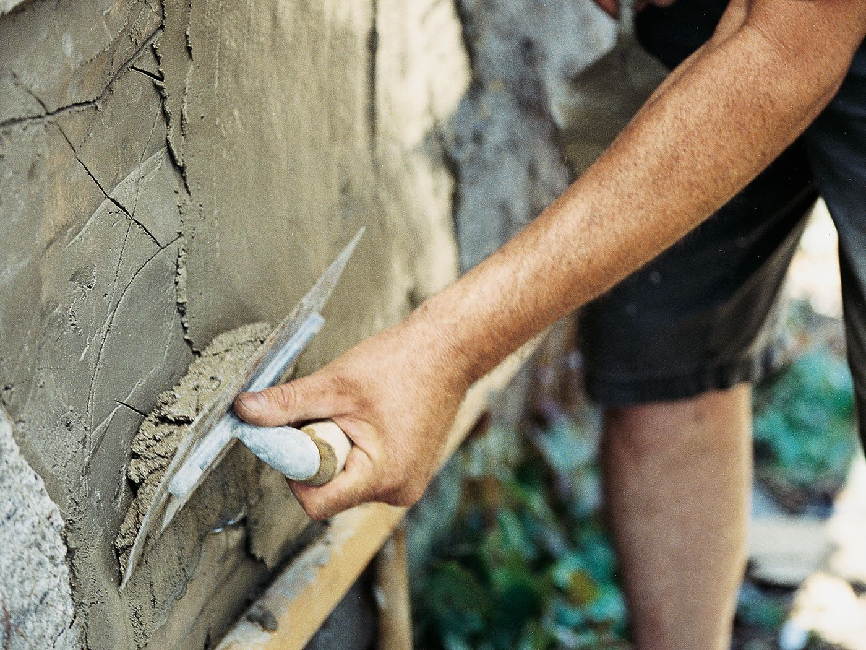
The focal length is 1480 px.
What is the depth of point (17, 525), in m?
0.77
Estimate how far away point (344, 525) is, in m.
1.12
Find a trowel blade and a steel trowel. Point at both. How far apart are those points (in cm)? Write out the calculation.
Trowel blade: pixel (224, 402), depth ≈ 84.3 cm
Steel trowel: pixel (266, 444), depth ≈ 85.0 cm
Offset across the image ≈ 3.3 cm
Depth offset = 85.0 - 84.3 = 0.7 cm
Straight-line distance = √(offset across the image² + depth offset²) = √(3.3² + 0.7²) = 3.4 cm
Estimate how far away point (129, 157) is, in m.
0.83
